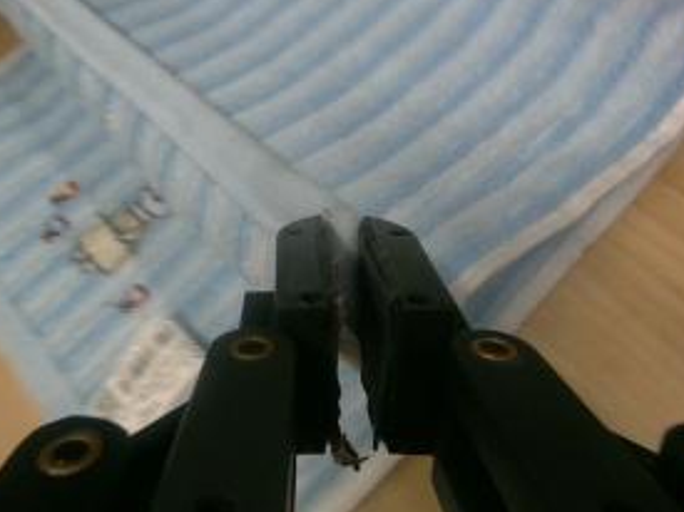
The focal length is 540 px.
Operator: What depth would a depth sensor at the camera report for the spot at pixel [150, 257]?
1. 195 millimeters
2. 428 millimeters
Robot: 1. 195 millimeters
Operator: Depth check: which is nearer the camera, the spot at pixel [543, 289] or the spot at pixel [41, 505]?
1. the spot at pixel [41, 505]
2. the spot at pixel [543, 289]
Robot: 1. the spot at pixel [41, 505]
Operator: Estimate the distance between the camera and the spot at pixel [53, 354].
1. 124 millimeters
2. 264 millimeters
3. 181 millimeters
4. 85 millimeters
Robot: 3. 181 millimeters
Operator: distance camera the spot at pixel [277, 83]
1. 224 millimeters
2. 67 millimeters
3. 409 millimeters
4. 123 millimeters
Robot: 1. 224 millimeters
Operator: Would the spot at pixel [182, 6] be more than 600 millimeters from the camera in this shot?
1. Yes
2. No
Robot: 2. No
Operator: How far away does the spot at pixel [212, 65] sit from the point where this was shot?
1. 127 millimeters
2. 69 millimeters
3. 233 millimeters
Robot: 3. 233 millimeters
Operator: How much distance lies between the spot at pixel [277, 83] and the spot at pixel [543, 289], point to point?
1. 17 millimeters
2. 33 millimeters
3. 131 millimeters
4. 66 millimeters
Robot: 3. 131 millimeters
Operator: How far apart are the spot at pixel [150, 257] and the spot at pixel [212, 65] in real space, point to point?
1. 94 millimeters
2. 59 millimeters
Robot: 1. 94 millimeters
